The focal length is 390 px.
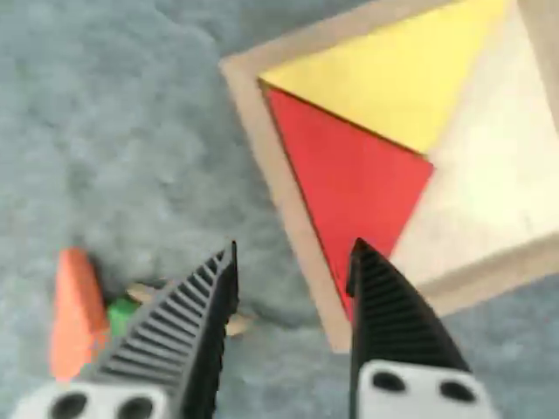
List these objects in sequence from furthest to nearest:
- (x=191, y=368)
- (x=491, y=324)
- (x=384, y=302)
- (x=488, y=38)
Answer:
(x=491, y=324) → (x=488, y=38) → (x=384, y=302) → (x=191, y=368)

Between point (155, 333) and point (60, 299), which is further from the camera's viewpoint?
point (60, 299)

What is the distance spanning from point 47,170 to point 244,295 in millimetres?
91

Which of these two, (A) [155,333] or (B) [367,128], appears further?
(B) [367,128]

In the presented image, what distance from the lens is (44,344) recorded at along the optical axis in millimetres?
161

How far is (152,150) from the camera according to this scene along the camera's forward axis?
152 mm

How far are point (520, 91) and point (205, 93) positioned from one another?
118mm

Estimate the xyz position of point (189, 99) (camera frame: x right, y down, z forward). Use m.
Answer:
(-0.034, -0.043, 0.150)

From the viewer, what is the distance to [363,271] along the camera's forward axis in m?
0.112

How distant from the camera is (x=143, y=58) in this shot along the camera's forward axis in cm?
14.8

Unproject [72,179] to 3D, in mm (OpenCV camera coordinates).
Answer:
(-79, -13, 153)

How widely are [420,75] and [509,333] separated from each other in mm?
111

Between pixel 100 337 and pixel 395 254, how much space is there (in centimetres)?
11.4

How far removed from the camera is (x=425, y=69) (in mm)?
141

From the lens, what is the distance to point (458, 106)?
0.489 feet

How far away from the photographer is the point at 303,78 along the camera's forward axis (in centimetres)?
14.2

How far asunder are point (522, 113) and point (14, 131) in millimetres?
193

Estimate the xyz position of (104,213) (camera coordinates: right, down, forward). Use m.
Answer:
(-0.068, 0.001, 0.155)

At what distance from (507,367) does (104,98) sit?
19.5 centimetres

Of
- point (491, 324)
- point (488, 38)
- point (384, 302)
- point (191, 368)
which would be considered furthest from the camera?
point (491, 324)

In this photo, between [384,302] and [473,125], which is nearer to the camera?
[384,302]

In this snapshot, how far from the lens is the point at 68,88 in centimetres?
14.9

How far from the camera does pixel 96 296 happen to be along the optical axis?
0.144 meters
